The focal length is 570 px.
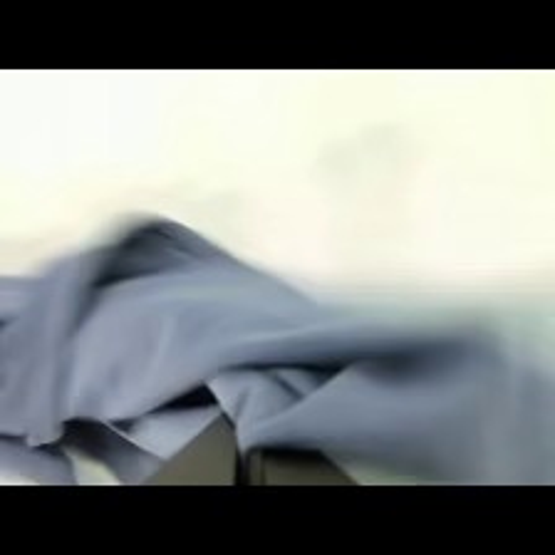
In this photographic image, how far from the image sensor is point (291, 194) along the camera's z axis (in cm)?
24.5

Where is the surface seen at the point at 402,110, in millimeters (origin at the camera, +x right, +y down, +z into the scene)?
(58, -71, 203)

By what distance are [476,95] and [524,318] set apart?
0.080 m

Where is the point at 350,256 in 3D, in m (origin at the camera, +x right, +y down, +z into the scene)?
(0.046, -0.022, 0.239)

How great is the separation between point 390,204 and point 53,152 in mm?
202

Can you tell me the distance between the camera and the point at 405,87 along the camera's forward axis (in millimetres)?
200

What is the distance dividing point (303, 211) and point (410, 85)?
6.6cm

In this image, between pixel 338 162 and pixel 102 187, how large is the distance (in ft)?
0.469

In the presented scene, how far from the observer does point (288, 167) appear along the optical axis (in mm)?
240

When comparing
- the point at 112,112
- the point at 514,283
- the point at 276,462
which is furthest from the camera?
the point at 112,112

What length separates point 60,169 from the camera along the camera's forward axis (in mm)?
327

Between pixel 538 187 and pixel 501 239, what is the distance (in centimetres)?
2.1

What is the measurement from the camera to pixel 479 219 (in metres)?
0.203

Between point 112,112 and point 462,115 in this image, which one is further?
point 112,112

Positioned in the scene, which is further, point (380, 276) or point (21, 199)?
point (21, 199)

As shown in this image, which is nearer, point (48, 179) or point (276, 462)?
point (276, 462)

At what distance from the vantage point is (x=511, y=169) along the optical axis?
19.1 cm

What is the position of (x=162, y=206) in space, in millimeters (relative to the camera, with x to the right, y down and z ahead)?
(-40, -52, 291)

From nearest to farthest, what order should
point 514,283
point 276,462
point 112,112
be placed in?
1. point 276,462
2. point 514,283
3. point 112,112

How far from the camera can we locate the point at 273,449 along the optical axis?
153mm

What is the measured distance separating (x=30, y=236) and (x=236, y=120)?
0.567 ft

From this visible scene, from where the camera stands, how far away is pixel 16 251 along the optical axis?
36.4cm

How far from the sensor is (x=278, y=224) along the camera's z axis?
254 millimetres
